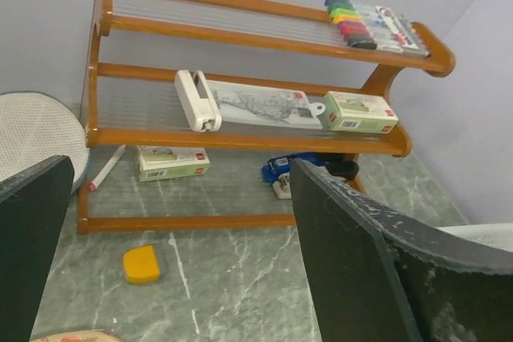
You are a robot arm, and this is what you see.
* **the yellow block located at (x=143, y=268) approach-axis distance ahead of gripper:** 10 cm
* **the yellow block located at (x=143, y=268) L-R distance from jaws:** 6 cm to the left
